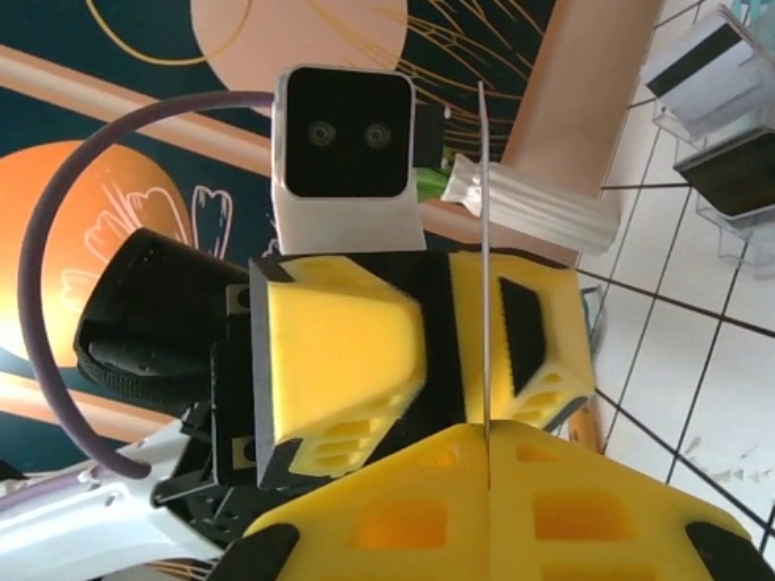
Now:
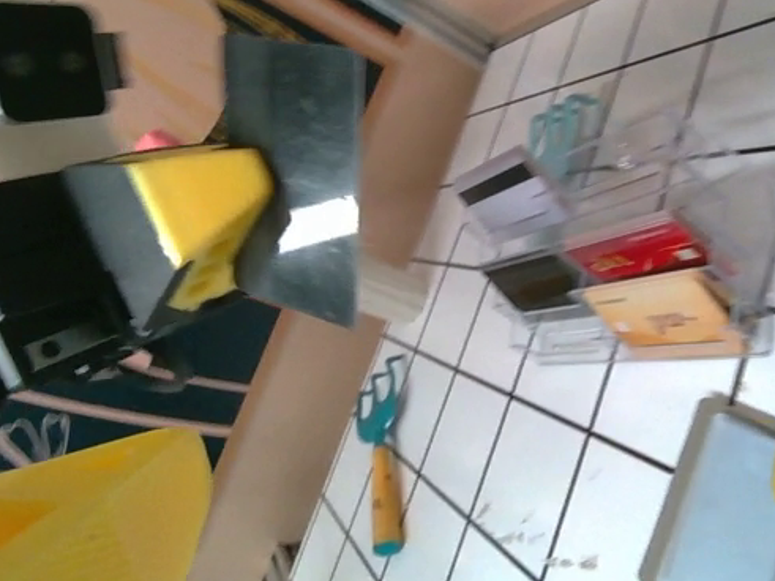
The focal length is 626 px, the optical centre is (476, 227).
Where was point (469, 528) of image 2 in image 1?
[677, 463]
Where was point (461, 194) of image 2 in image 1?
[651, 86]
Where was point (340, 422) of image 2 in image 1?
hidden
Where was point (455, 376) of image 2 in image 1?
[654, 303]
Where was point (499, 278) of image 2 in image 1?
[701, 178]
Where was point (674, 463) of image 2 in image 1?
out of view
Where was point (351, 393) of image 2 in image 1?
hidden
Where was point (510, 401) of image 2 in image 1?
[721, 324]
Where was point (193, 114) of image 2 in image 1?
[375, 58]
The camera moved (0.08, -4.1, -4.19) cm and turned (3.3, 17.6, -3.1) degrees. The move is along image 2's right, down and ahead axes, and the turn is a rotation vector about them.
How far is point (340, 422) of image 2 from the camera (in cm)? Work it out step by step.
Match in image 1: hidden, so can't triangulate
Depth ~ 81.5 cm
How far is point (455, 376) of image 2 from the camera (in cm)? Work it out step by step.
Match in image 1: (654, 303)
Lens distortion: small
With the camera's turn undone = (654, 303) rotated by (-3.3, -17.6, 3.1) degrees = (453, 341)
Disparity in y = 341 - 376 = -35 px
Pixels from centre = 341 - 227 = 114 px
Depth = (focal length * move down - pixels from centre * move ahead) / disparity = (626 * (-4.1) - 114 * (-4.19)) / (-35) = (-2566.6 - (-477.66)) / (-35) = -2088.94 / (-35) = 59.7 cm
